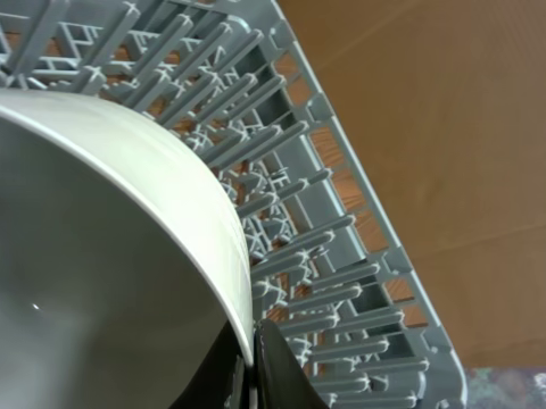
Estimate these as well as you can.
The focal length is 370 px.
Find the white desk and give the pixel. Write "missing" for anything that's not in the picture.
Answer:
missing
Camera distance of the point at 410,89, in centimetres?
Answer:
Roughly 55.6 centimeters.
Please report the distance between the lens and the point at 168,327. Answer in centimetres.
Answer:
It's 14.1 centimeters away.
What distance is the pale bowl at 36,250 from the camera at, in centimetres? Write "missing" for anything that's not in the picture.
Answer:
I'd estimate 13.4 centimeters.
